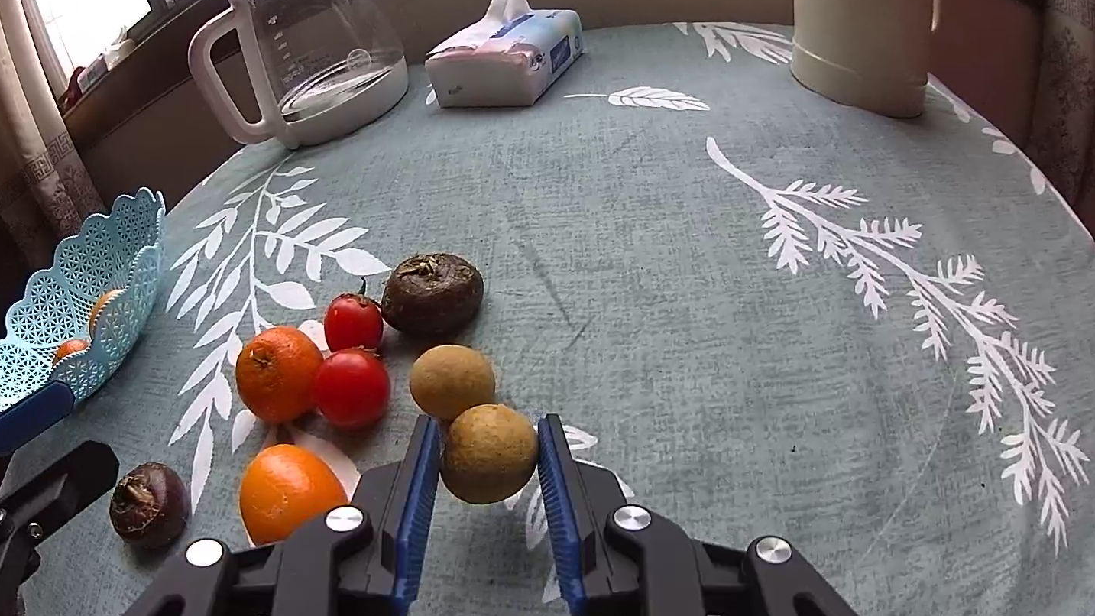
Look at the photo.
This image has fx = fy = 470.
Prompt: Work out the camera-relative left/right, up/down and forward/back move that takes the small tan fruit at pixel (451, 379) to the spot where the dark fruit at pixel (435, 293) is. I need it in cm. Roughly is fine.
Response: left: 1 / up: 3 / forward: 3

Prompt: Is the dark fruit at pixel (435, 293) narrow enough for gripper fingers that max out at 10cm?
Response: Yep.

